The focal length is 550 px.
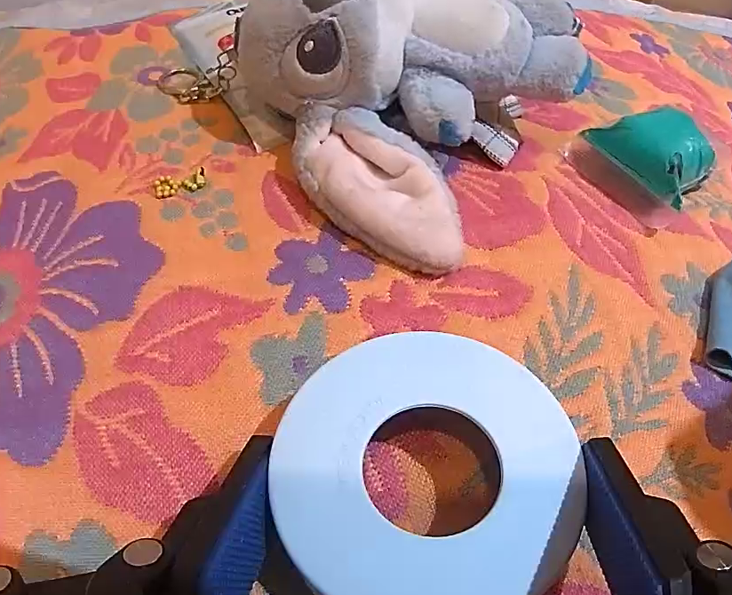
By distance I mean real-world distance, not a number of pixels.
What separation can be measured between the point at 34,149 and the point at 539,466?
0.220 metres

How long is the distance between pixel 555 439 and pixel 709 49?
38.5cm

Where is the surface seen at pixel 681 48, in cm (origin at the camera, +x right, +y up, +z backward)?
(22.3, 18.3, -31.7)

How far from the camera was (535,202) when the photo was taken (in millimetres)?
191

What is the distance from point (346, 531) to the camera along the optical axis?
9.5 centimetres

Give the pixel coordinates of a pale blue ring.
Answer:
(429,489)

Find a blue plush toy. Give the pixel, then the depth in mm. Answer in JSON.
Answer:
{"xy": [398, 59], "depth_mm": 173}

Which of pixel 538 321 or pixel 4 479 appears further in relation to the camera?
pixel 538 321

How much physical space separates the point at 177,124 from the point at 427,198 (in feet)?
0.368

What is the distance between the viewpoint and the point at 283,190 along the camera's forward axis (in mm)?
185

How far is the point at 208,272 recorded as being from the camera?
0.159 meters

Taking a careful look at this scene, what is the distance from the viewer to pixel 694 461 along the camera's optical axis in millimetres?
127

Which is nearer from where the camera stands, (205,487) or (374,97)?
(205,487)

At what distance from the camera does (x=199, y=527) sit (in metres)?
0.084

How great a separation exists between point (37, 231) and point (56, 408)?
0.072 metres

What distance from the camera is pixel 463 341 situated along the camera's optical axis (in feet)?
0.401

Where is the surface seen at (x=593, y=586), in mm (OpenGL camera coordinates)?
(51, -67, -106)

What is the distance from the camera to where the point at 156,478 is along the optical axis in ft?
0.389

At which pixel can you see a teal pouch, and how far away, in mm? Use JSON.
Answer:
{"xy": [651, 152], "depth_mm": 183}

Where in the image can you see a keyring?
[189, 81]

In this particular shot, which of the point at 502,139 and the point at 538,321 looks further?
the point at 502,139
